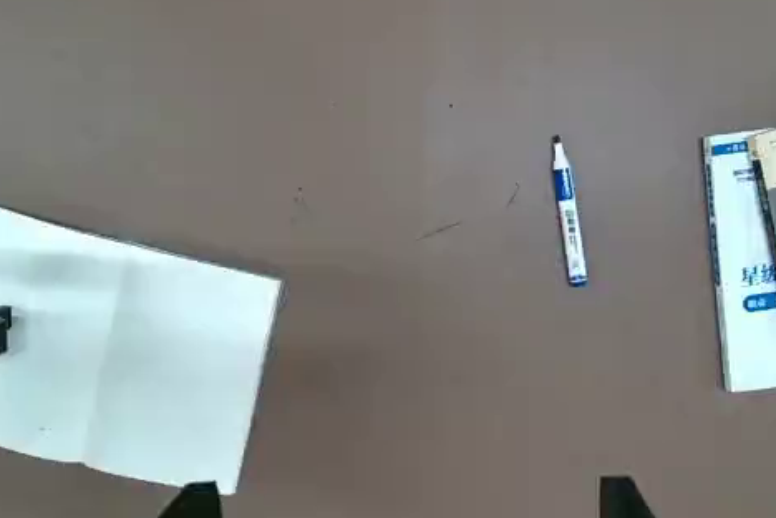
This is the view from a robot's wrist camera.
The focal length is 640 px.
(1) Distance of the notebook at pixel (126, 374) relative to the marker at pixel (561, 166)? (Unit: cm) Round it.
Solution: 43 cm
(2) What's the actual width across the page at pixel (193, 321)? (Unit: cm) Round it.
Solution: 14 cm
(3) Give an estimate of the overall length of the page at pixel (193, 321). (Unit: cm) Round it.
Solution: 21 cm
